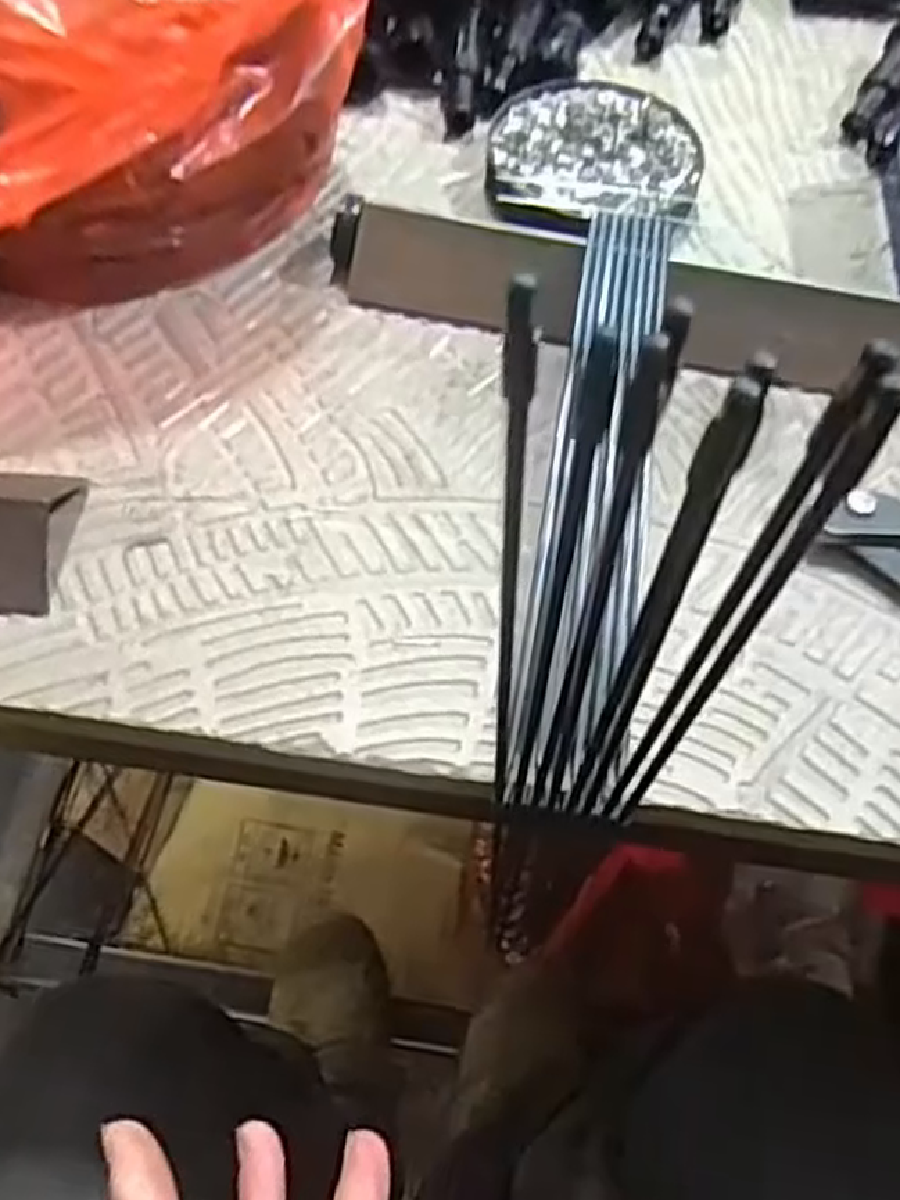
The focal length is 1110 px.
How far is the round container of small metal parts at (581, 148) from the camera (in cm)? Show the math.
Edges: (484, 158), (704, 158)
Actual size: about 8.7 cm
Size in pixels = 704 - 484 = 220 px
Distance = focal length * actual size / size in pixels = 1110 * 8.7 / 220 = 43.9 cm
